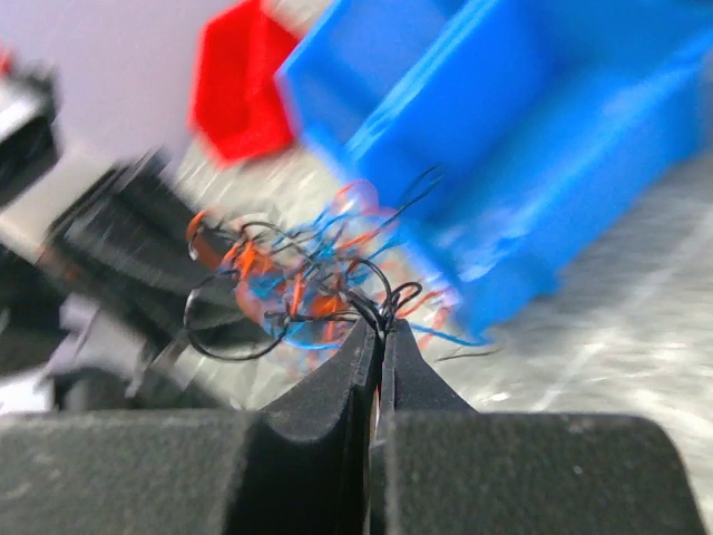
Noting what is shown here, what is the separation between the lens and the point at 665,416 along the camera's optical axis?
0.960 feet

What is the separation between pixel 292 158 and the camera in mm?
594

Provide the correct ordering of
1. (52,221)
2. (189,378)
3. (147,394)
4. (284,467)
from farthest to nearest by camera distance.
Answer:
(189,378) → (147,394) → (52,221) → (284,467)

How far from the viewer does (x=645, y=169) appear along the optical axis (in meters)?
0.316

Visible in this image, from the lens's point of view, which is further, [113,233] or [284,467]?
[113,233]

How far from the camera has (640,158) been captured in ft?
0.988

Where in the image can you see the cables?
(294,284)

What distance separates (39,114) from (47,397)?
33.9cm

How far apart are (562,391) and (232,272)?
0.243 m

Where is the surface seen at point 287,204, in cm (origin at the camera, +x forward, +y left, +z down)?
(57.6, 7.8, -7.4)

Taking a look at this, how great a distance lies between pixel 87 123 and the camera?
0.696 m

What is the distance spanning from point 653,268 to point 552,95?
174mm

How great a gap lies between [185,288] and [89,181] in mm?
72

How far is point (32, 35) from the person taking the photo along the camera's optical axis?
24.85 inches

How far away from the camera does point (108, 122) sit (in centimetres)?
71.4

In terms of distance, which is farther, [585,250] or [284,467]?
[585,250]

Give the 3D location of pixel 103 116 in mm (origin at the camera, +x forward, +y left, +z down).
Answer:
(707, 352, -211)

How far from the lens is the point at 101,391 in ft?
1.608
